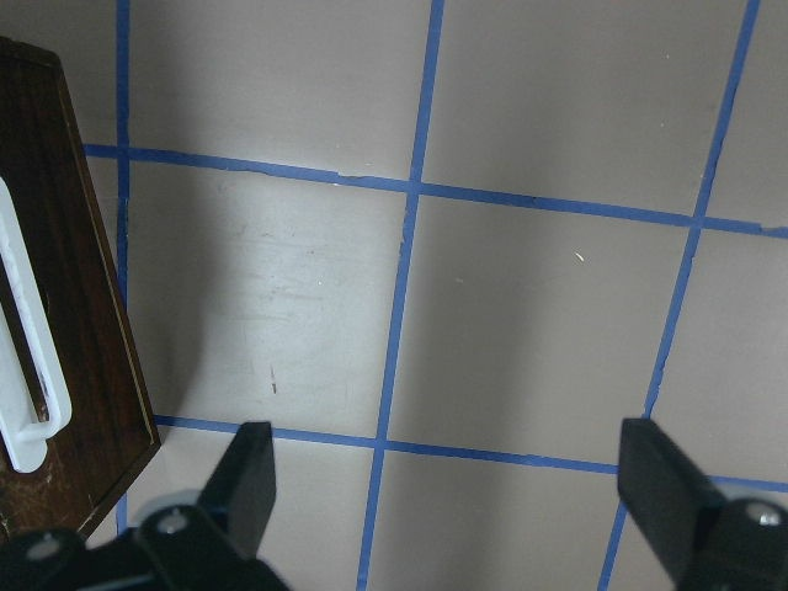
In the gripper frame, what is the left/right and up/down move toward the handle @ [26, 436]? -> left 0.241m, down 0.083m
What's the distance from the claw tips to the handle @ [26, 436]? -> around 0.303m
